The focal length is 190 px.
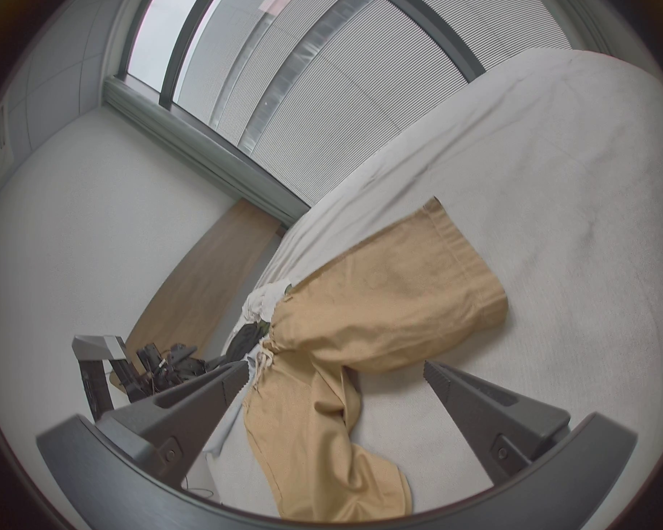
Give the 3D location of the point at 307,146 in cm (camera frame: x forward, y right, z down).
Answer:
(111.1, -16.2, -77.6)

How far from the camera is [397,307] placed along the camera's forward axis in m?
0.186

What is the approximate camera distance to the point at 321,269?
0.450 meters

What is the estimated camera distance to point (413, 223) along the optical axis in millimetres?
284

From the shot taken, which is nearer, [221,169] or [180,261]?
[180,261]

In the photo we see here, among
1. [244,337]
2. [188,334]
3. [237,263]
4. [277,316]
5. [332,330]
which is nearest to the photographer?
[332,330]

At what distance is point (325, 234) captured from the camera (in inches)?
24.76

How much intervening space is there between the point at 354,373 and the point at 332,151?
1235 mm

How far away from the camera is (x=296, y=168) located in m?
1.243

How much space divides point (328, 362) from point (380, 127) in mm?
1181

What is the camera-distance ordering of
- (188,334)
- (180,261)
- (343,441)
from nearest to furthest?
(343,441) → (188,334) → (180,261)

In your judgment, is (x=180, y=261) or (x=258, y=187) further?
(x=258, y=187)

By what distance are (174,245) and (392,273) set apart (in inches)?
51.79

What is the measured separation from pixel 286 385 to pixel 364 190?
58.2cm

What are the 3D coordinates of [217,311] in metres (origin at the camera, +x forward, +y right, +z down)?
(0.959, -0.658, 0.266)

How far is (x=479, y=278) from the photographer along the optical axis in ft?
0.455

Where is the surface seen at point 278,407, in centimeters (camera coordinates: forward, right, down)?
(27.0, -9.3, 24.7)

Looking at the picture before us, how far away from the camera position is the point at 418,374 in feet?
0.481

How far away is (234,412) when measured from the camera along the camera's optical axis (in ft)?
1.218

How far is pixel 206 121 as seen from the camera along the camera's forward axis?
107.9 cm

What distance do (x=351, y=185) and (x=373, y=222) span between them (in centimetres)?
48.0

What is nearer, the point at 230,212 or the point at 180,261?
the point at 180,261

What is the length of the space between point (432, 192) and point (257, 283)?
3.465 ft
